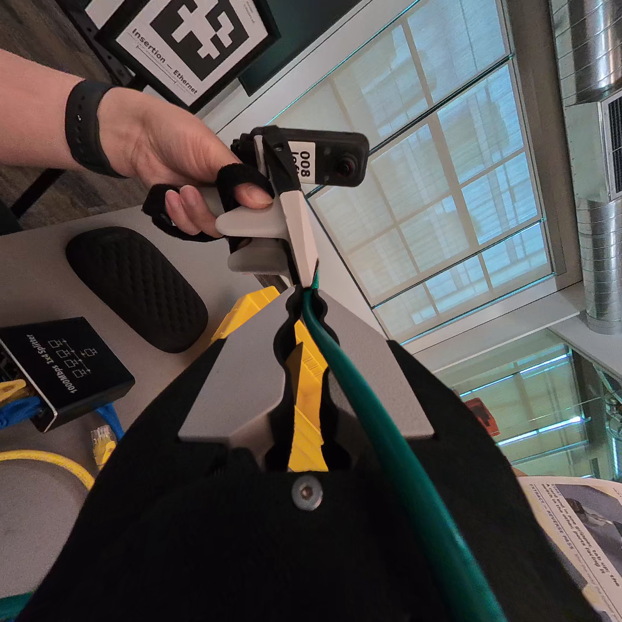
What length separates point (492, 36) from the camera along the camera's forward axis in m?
2.123

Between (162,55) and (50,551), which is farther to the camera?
(162,55)

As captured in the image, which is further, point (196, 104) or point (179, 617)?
point (196, 104)

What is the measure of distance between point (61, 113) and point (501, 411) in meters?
5.536

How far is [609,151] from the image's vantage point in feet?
5.589

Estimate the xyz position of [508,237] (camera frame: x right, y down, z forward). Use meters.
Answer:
(2.212, -0.817, 2.919)

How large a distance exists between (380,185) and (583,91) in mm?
1448

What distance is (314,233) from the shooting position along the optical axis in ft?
9.226

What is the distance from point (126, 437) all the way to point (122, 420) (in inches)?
10.02

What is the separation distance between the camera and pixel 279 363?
8.6cm

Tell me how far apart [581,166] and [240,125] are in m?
2.734

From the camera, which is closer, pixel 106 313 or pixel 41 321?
pixel 41 321

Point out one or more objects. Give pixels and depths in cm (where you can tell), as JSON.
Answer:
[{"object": "switch", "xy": [63, 373], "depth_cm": 20.3}, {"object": "green cord", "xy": [339, 356]}, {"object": "yellow bin", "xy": [303, 370]}, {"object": "loose yellow plug", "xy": [101, 441], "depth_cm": 22.2}]

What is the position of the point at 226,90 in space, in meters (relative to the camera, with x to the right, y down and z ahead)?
(-0.636, -1.655, 1.959)

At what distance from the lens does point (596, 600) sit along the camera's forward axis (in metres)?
0.302

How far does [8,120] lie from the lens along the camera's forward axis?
0.190 metres

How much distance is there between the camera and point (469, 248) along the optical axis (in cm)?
297.9

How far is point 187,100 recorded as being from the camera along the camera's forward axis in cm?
67.2
